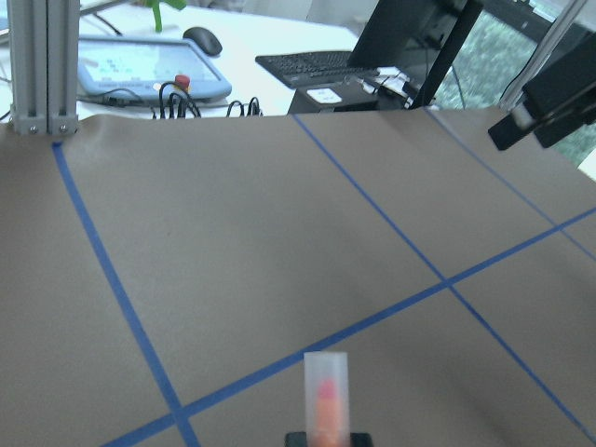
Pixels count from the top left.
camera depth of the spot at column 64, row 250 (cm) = 42.0
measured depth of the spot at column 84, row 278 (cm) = 40.5
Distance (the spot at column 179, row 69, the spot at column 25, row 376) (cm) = 73.9
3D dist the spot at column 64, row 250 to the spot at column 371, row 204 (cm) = 42.4
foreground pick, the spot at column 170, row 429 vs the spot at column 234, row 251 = spot at column 170, row 429
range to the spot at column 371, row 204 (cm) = 66.8
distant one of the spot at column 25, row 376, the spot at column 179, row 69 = spot at column 179, row 69
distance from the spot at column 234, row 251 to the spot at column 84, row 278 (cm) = 15.8
